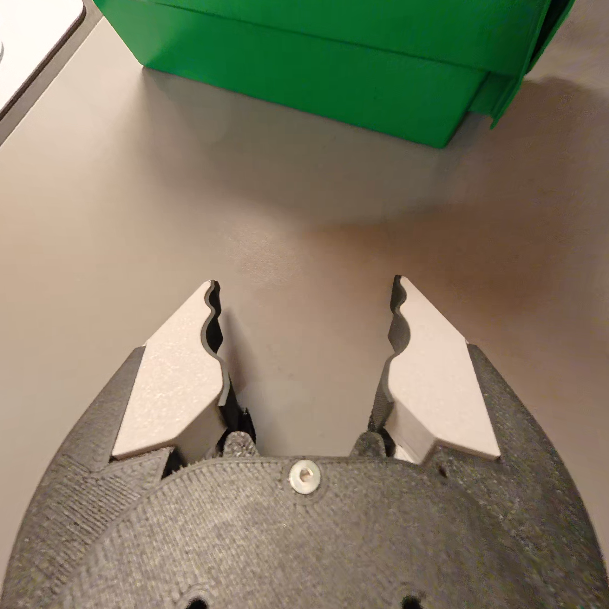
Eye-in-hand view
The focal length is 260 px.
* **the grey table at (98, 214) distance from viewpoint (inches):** 7.5
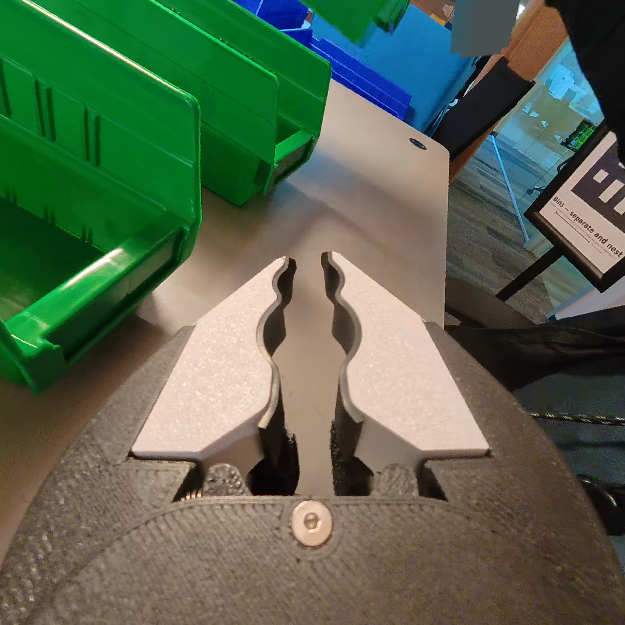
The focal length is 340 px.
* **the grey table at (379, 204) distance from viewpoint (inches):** 14.7
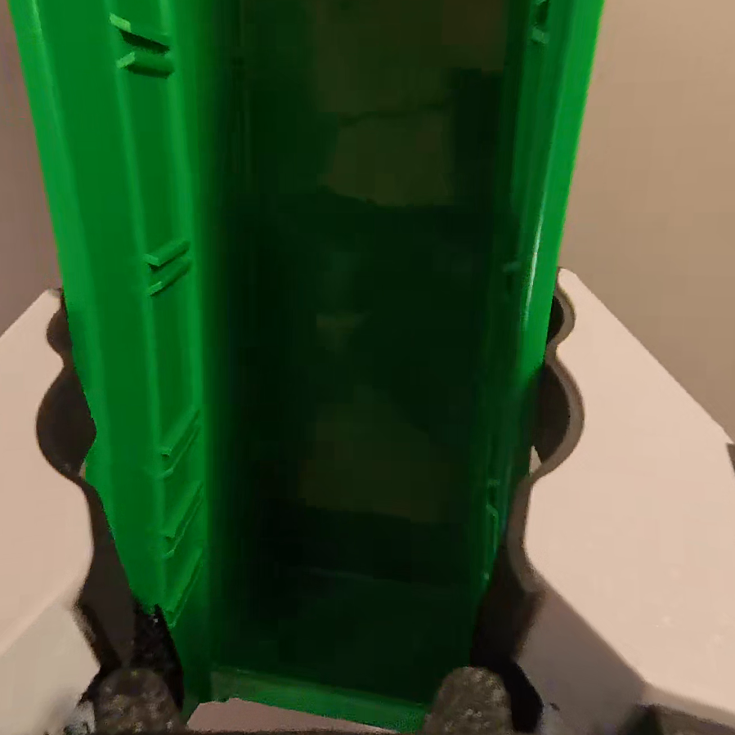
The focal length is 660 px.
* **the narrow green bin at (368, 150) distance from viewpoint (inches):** 7.0
